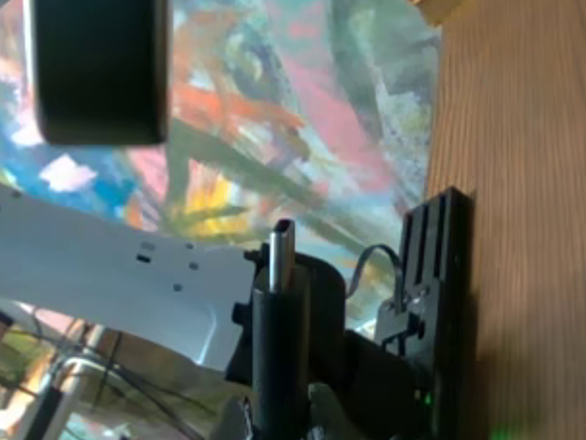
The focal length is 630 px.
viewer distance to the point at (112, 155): 1198 mm
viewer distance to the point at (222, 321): 371 mm
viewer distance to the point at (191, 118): 1080 mm
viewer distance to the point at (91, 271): 361 mm
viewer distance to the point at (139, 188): 1248 mm
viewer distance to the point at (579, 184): 451 mm
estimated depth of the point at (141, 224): 1338 mm
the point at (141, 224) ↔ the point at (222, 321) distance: 1010 mm
